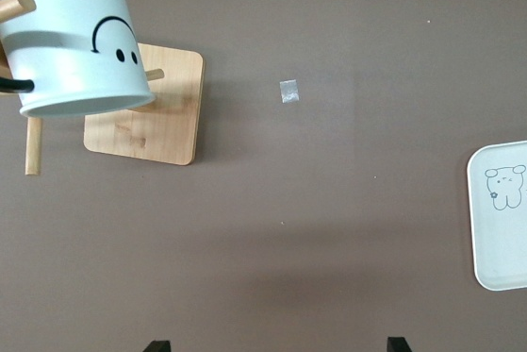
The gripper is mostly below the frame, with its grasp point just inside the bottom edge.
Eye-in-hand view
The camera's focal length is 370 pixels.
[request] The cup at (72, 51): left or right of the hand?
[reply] Left.
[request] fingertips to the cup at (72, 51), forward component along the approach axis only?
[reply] 9.9 centimetres.
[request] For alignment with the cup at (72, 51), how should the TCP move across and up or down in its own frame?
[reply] Left 15.0 centimetres; up 16.2 centimetres.
